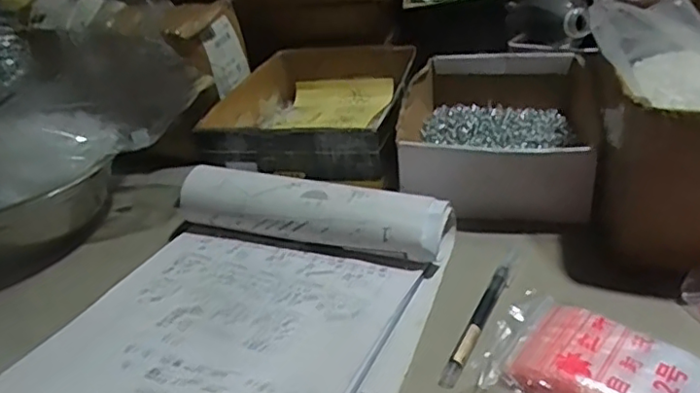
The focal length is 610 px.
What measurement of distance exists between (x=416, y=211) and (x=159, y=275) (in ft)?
0.68

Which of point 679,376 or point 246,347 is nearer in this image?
point 679,376

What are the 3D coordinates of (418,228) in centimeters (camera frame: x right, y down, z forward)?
(4.9, 2.3, 44.0)

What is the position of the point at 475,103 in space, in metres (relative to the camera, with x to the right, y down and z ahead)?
(0.142, -0.105, 0.690)

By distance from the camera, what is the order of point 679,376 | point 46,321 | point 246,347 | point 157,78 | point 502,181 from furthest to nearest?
point 502,181 → point 157,78 → point 46,321 → point 246,347 → point 679,376

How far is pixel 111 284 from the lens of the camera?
0.49 m

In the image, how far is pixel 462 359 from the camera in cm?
37.2

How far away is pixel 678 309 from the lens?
15.83 inches

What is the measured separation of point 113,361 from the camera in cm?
40.3

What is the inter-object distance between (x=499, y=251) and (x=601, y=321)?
0.11 m

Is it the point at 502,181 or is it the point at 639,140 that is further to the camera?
the point at 502,181

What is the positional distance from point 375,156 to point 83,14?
1.193ft

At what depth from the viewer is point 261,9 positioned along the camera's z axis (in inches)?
29.43

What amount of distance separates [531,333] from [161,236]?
0.34m

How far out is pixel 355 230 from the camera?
454mm

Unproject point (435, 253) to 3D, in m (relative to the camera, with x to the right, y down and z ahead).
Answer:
(0.061, 0.041, 0.441)

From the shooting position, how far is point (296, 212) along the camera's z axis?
1.573ft

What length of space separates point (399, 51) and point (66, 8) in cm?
36.7

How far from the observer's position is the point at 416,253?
1.446ft

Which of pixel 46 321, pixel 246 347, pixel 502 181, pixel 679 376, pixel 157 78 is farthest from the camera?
pixel 502 181

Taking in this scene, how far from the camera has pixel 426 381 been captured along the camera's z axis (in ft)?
1.19

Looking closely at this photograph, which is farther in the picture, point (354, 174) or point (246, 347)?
point (354, 174)

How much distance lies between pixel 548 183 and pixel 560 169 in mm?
17
